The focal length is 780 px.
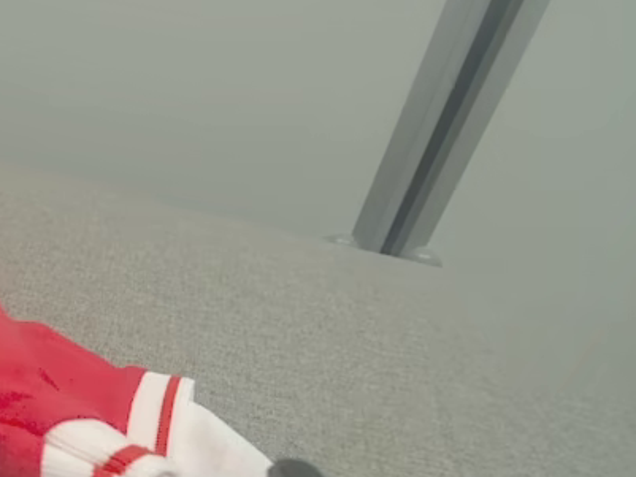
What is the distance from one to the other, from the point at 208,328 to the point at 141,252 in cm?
6.3

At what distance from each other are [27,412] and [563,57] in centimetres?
65.3

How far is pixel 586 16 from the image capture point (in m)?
0.704

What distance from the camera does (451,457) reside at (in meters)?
0.292

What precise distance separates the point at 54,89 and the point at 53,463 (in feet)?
1.989

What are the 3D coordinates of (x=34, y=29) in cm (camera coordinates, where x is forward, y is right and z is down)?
(65.3, -23.0, -17.3)

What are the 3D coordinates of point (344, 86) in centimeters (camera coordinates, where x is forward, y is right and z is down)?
(70.5, 1.6, -12.0)

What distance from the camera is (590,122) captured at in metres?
0.745

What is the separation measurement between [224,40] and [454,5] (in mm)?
173

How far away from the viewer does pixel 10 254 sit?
31.1 centimetres

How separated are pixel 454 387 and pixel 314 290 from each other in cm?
7.7

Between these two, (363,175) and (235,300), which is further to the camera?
(363,175)

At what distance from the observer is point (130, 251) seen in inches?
13.81

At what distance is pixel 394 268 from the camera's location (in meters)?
0.429

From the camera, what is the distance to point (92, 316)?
0.290 metres

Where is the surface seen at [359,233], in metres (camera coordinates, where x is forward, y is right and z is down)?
(0.770, 0.034, -0.002)

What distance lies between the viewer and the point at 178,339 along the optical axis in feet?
0.969

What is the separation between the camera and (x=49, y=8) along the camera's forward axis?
64.6 cm

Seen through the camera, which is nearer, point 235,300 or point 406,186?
point 235,300

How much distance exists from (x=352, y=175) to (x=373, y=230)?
59 millimetres
